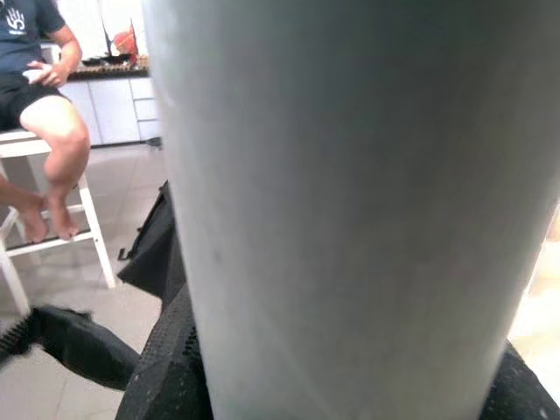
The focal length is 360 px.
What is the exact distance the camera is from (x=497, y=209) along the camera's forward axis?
48 millimetres

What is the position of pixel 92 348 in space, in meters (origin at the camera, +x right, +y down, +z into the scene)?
(-0.100, 0.075, 0.184)

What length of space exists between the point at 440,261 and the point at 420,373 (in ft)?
0.068

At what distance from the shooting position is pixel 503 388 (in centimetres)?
6.6

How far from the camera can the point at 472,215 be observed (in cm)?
4.7

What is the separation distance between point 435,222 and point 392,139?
0.013m

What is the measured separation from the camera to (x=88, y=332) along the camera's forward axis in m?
0.184

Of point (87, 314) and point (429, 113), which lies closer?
point (429, 113)

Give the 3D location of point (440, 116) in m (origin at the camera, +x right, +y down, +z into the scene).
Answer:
(0.019, -0.010, 0.042)

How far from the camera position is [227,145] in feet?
0.152

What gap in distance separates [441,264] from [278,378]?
0.032 meters

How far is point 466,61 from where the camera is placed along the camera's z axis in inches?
1.59

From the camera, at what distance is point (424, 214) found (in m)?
0.046

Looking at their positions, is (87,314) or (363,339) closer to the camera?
(363,339)

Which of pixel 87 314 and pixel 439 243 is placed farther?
pixel 87 314

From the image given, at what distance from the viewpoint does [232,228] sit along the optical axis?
5.1 centimetres
